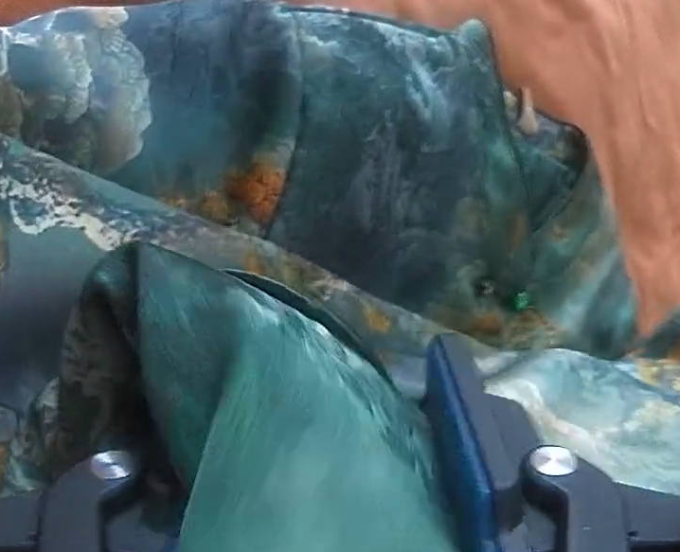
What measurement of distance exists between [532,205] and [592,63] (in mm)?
202

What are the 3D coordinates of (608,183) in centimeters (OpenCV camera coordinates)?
(23.7, -7.6, 47.2)

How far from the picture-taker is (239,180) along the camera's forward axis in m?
0.176

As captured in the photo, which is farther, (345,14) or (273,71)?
(345,14)

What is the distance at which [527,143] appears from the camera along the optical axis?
0.324 m

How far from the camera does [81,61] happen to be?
0.132 metres

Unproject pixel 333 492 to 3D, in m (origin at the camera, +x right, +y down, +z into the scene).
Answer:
(-0.001, 0.033, 0.085)

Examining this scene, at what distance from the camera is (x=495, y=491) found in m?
0.080

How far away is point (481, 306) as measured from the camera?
0.295 meters

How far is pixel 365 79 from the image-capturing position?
0.209 metres

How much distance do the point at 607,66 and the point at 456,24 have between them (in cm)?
24.4

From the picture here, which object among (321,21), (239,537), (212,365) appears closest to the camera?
(239,537)

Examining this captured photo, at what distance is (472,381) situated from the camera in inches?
4.12

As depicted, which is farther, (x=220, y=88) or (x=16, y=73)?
(x=220, y=88)

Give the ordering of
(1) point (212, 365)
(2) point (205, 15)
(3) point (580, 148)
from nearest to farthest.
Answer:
(1) point (212, 365) < (2) point (205, 15) < (3) point (580, 148)

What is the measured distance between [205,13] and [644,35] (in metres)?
0.635

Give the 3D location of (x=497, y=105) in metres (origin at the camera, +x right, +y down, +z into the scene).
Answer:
(0.084, -0.089, 0.292)

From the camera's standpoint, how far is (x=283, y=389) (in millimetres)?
94

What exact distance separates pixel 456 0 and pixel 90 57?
24.2 cm

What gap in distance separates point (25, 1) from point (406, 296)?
184 millimetres

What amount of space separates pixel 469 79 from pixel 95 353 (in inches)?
8.86

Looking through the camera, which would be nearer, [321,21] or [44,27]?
[44,27]

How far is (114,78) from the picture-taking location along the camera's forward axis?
0.138 m
